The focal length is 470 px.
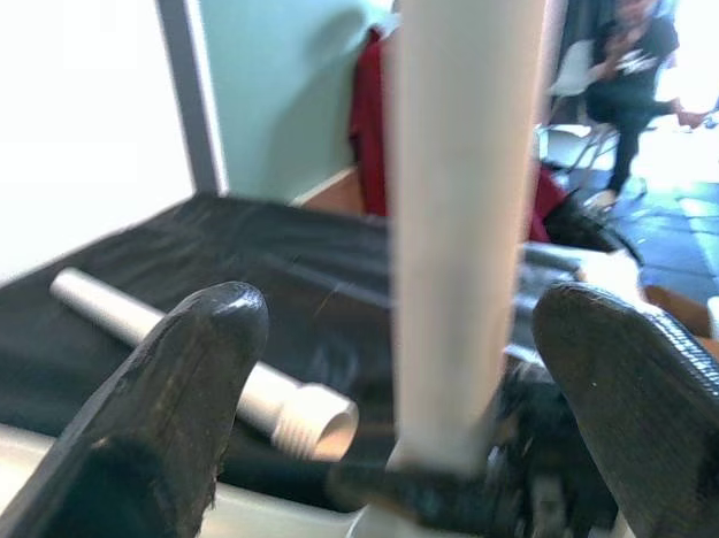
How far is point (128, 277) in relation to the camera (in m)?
0.634

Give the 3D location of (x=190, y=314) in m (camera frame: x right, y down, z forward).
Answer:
(-0.028, 0.008, 0.078)

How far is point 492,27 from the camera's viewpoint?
100 mm

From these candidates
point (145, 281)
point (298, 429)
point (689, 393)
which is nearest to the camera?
point (689, 393)

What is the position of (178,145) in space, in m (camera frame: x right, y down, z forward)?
(-0.315, -0.216, 0.808)

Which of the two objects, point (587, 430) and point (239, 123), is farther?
point (239, 123)

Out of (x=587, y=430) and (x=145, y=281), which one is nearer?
(x=587, y=430)

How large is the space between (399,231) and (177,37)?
815 mm

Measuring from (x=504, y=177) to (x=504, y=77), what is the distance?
0.91 inches

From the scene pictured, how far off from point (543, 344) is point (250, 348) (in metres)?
0.060

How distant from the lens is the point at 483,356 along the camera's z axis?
0.137 meters

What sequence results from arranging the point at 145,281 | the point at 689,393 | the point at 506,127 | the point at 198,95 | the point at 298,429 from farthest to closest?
the point at 198,95, the point at 145,281, the point at 298,429, the point at 506,127, the point at 689,393

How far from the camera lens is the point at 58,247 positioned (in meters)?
0.609

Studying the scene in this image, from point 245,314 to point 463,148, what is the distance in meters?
0.064

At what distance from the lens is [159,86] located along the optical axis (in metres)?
0.762

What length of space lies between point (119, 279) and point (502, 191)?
62.7cm

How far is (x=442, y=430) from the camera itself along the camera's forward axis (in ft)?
0.490

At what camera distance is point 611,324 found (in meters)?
0.078

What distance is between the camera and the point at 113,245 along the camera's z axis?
0.711 meters

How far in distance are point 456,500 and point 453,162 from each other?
4.71 inches

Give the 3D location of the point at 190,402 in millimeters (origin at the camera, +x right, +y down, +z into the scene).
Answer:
(-24, 19, 66)

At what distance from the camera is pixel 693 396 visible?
61 mm

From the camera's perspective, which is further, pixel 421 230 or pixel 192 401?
pixel 421 230
